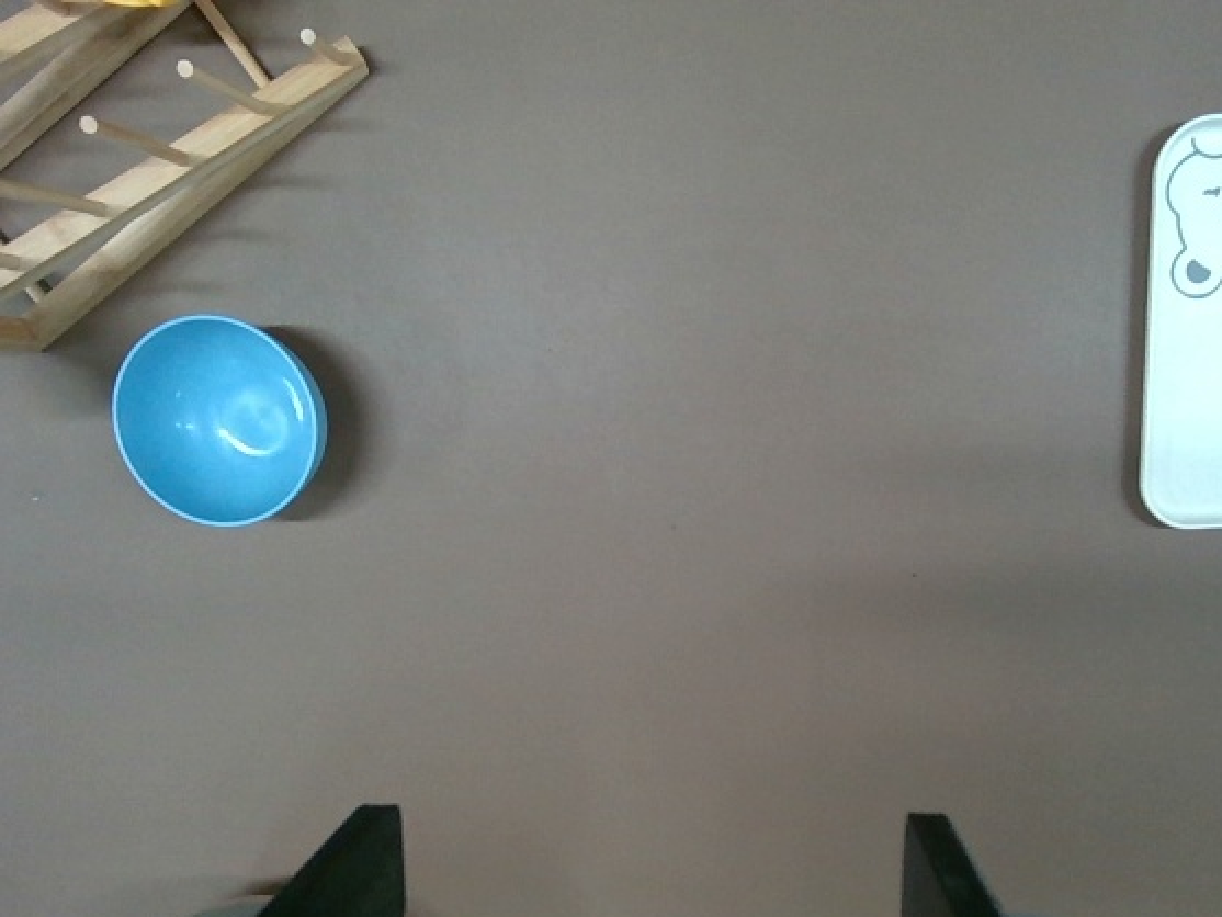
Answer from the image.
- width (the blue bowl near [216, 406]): 5.2 inches
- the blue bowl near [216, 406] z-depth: 22.6 inches
